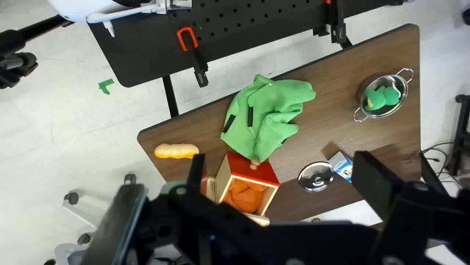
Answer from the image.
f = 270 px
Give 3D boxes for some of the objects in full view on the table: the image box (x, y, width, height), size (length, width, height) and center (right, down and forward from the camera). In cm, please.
- metal pot: [354, 68, 60, 54]; [12.6, 10.0, 2.2]; [31.9, -8.0, 59.0] cm
- green cloth: [221, 74, 95, 88]; [21.7, 14.0, 5.2]; [6.3, -3.3, 57.5] cm
- red wooden box: [202, 153, 78, 72]; [15.6, 13.1, 9.5]; [1.2, 12.5, 64.2] cm
- yellow bread toy: [154, 144, 45, 15]; [9.6, 2.5, 2.5]; [-13.2, 4.0, 61.6] cm
- blue white box: [328, 151, 24, 32]; [5.8, 4.6, 4.8]; [27.0, 7.8, 66.7] cm

